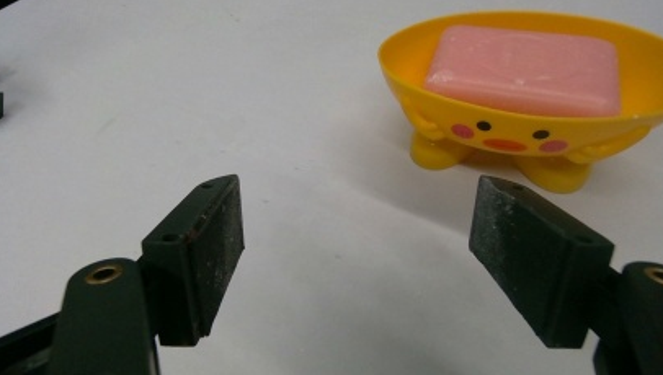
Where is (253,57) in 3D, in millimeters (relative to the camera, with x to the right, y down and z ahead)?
(-63, -106, 287)

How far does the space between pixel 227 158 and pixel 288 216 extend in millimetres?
63

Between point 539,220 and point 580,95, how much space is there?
9.5 cm

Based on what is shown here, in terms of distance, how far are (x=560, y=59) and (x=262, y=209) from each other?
0.528 feet

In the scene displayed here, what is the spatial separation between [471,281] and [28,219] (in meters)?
0.26

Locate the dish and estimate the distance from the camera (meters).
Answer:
(523, 137), 0.145 meters

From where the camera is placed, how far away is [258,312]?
0.540 ft

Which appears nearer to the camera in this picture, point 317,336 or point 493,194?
point 493,194

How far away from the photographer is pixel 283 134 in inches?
9.10

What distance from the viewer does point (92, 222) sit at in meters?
0.21

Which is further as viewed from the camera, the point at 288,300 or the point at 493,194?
the point at 288,300

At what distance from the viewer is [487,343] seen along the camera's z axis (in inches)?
5.72

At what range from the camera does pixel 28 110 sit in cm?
29.2

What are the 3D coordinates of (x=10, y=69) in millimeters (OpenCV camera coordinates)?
(-315, -116, 341)

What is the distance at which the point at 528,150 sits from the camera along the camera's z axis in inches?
5.99

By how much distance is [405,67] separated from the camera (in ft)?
0.61

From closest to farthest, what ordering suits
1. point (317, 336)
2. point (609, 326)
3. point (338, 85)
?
point (609, 326)
point (317, 336)
point (338, 85)

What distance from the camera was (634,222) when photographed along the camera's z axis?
0.17m
